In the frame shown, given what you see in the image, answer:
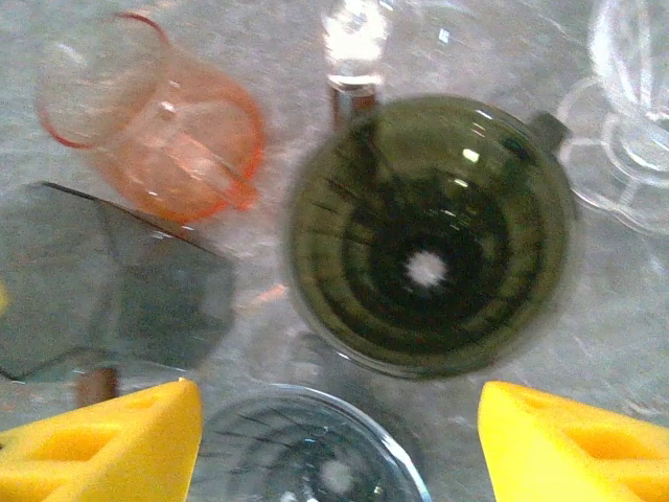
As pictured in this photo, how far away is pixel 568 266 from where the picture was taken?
0.138 meters

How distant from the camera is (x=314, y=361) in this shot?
0.228 metres

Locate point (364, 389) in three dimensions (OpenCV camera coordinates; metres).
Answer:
(0.014, 0.076, 0.218)

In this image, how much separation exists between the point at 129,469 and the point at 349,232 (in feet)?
0.411

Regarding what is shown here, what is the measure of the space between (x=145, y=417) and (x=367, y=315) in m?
0.094

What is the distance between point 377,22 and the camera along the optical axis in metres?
0.145

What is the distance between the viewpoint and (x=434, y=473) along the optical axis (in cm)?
20.1

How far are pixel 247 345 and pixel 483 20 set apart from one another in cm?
24.5

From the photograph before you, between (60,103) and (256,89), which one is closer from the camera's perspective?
(60,103)

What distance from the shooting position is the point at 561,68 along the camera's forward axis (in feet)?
0.763

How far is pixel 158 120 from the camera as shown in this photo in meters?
0.190

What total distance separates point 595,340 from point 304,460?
159 millimetres

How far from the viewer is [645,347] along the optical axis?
7.55 inches

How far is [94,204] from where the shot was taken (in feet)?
0.552

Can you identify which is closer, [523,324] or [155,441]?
[155,441]

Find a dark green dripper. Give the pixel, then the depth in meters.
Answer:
(429,235), 0.222 meters

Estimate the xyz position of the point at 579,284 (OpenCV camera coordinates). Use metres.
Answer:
(0.122, 0.019, 0.205)

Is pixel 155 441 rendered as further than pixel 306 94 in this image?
No
